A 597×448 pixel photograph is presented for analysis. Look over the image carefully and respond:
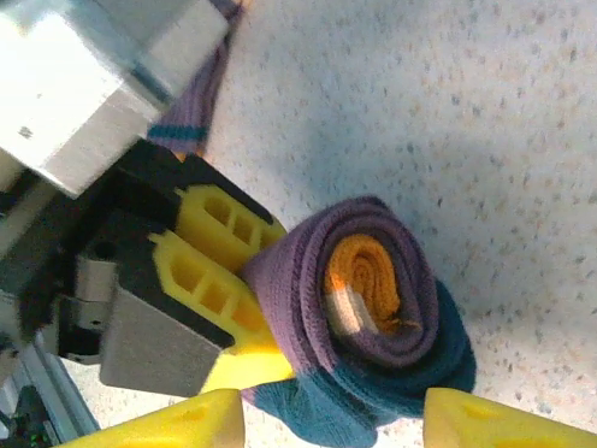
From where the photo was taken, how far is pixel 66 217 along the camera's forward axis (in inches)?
4.95

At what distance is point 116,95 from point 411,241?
0.089 m

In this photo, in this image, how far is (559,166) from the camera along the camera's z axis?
15.4cm

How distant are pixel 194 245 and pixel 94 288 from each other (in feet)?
0.105

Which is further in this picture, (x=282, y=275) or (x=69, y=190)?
(x=282, y=275)

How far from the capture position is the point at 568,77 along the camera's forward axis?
157 mm

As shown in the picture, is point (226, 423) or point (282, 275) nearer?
point (226, 423)

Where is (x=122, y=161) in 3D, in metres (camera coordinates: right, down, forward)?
(-0.052, -0.018, 0.144)

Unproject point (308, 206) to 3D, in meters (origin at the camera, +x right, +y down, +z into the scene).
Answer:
(0.005, -0.009, 0.241)

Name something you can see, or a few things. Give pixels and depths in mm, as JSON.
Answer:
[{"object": "roll", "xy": [361, 294], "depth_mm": 126}]

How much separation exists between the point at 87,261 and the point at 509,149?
5.65 inches

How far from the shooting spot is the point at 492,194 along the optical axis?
16.9 cm

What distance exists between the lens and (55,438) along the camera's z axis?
0.426 metres

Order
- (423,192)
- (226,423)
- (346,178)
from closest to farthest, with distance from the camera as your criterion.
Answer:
(226,423)
(423,192)
(346,178)

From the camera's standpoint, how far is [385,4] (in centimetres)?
22.8

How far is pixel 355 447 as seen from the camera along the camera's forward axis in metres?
0.138

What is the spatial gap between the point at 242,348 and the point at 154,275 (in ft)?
0.107

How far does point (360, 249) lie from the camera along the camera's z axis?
13.1 cm
